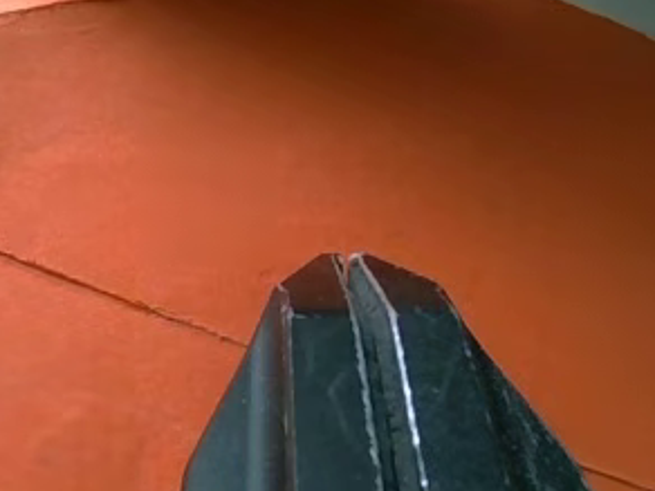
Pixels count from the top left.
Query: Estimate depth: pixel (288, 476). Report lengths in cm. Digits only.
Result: 6.1
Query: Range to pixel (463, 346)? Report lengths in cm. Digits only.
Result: 7.2
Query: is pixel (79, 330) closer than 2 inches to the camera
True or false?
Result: false
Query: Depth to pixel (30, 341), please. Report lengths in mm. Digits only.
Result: 95
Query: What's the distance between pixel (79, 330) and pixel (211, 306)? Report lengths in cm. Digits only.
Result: 1.5
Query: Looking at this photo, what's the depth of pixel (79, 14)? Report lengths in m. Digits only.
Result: 0.125
